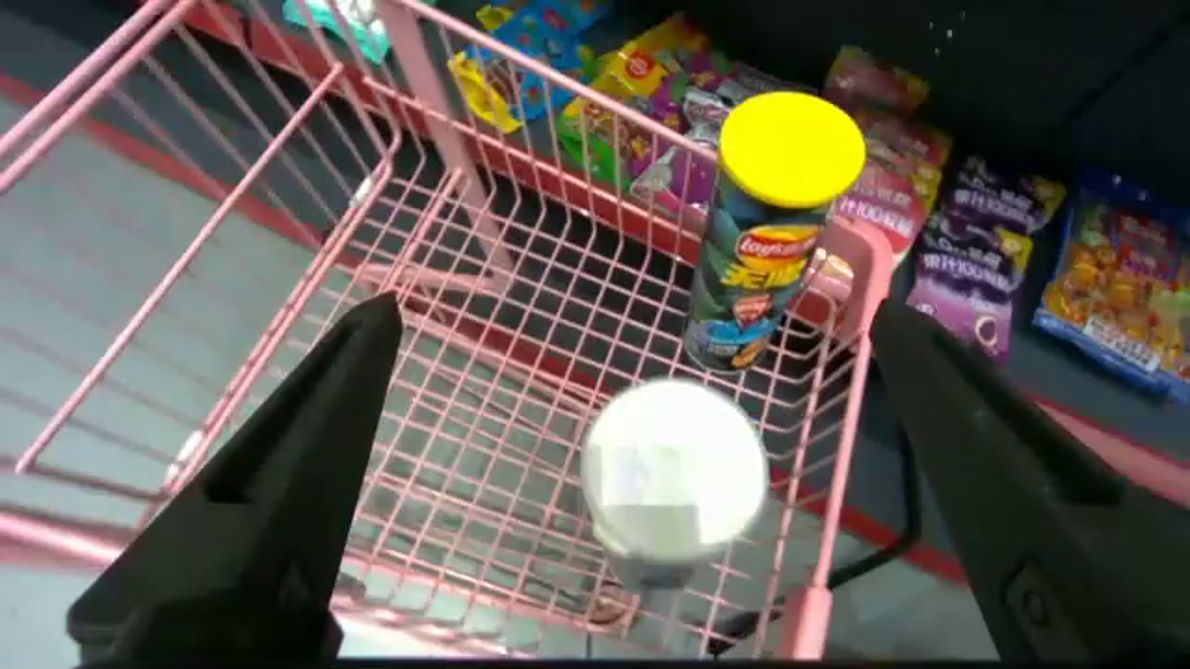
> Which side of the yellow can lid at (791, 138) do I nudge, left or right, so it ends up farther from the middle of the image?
Left
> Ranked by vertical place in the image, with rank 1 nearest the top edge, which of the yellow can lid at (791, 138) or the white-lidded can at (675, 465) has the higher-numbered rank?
The white-lidded can
